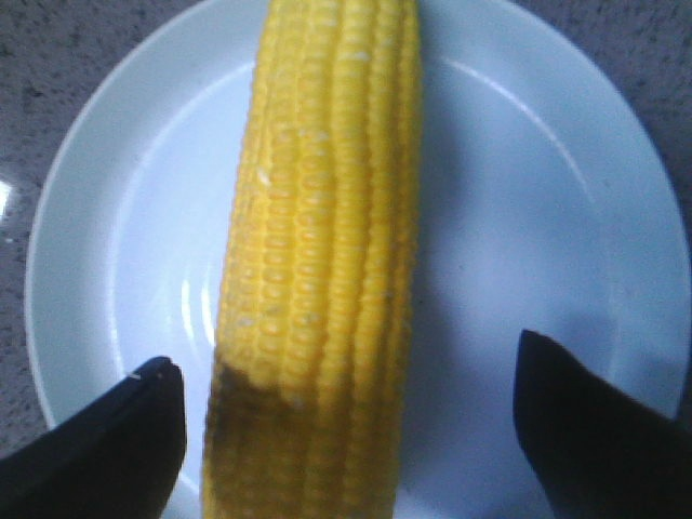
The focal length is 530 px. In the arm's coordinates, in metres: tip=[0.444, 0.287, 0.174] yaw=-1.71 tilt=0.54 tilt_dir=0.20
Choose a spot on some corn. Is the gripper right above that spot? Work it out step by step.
Corn: at (301, 437)
Going straight down, the gripper lands at: (356, 393)
Offset right in the picture ≈ -0.011 m
Offset up in the picture ≈ -0.009 m
Picture right, in the arm's axes = (cos(yaw), sin(yaw)) = (cos(-1.71), sin(-1.71)) = (-0.139, -0.990)
Picture up, in the arm's axes = (-sin(yaw), cos(yaw)) = (0.990, -0.139)
Move = offset right * picture right + offset up * picture up = -0.011 * (-0.139, -0.990) + (-0.009) * (0.990, -0.139) = (-0.007, 0.012) m
New position = tip + move = (0.444, 0.287) + (-0.007, 0.012) = (0.437, 0.299) m
Distance to move = sqrt((-0.007)^2 + 0.012^2) = 0.014 m
Lined up (within 0.02 m)? 0.014 < 0.02, so yes
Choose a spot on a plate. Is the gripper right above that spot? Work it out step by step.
Plate: at (551, 227)
Going straight down, the gripper lands at: (356, 393)
Offset right in the picture ≈ 0.049 m
Offset up in the picture ≈ 0.041 m
Picture right, in the arm's axes = (cos(yaw), sin(yaw)) = (cos(-1.71), sin(-1.71)) = (-0.139, -0.990)
Picture up, in the arm's axes = (-sin(yaw), cos(yaw)) = (0.990, -0.139)
Move = offset right * picture right + offset up * picture up = 0.049 * (-0.139, -0.990) + 0.041 * (0.990, -0.139) = (0.034, -0.054) m
New position = tip + move = (0.444, 0.287) + (0.034, -0.054) = (0.478, 0.233) m
Distance to move = sqrt(0.034^2 + (-0.054)^2) = 0.064 m
Lined up (within 0.02 m)? 0.064 >= 0.02, so no
